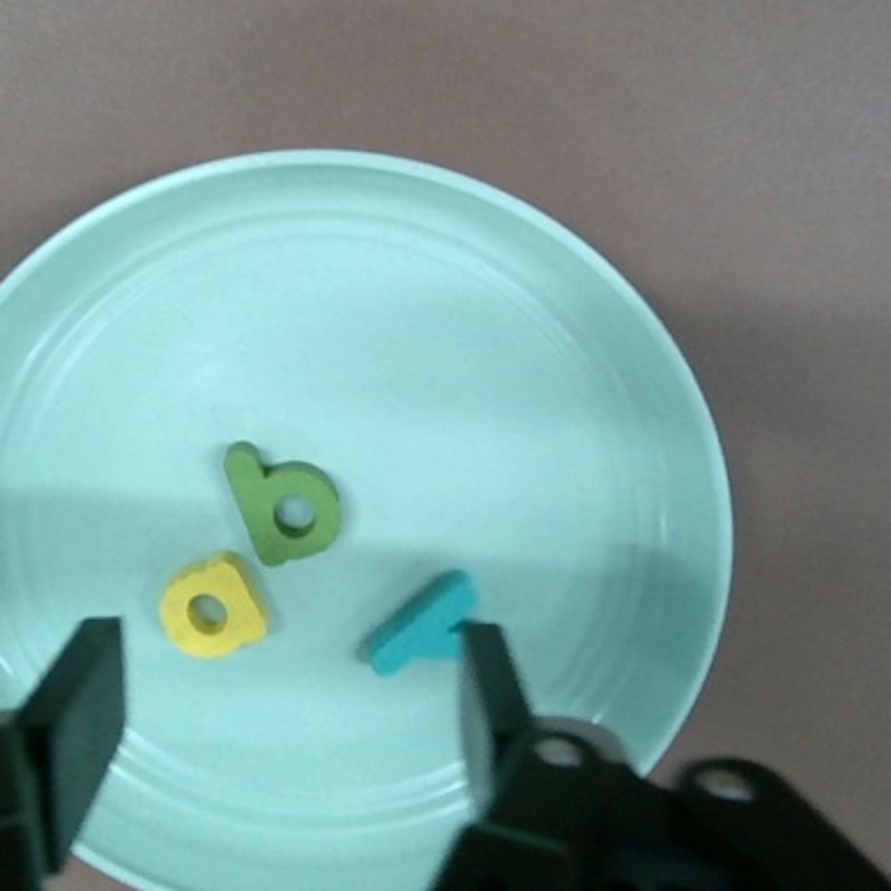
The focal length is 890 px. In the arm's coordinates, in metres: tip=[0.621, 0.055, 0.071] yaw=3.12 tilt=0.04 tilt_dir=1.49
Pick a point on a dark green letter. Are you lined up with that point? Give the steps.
Dark green letter: at (284, 507)
Spot straight below the gripper: (311, 535)
Error right in the image: about -0.007 m
Error up in the image: about 0.006 m
Image right, in the arm's axes = (cos(yaw), sin(yaw)) = (cos(3.12), sin(3.12)) = (-1.000, 0.022)
Image up, in the arm's axes = (-sin(yaw), cos(yaw)) = (-0.022, -1.000)
Move = error right * image right + error up * image up = -0.007 * (-1.000, 0.022) + 0.006 * (-0.022, -1.000) = (0.007, -0.006) m
New position = tip + move = (0.621, 0.055) + (0.007, -0.006) = (0.628, 0.049) m
Length of the move = sqrt(0.007^2 + (-0.006)^2) = 0.009 m
Lined up (within 0.02 m)? 0.009 < 0.02, so yes
